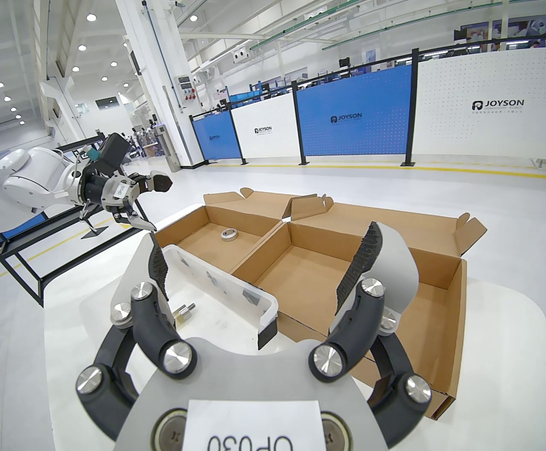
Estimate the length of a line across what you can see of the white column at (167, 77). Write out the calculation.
Real span ≈ 86.7 cm
Edges: (145, 85), (190, 71)
Apparent span = sqrt((190 - 145)^2 + (85 - 71)^2) = 47 px
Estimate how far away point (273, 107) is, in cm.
305.7
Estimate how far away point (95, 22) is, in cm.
334.1
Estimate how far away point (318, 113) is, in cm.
275.0
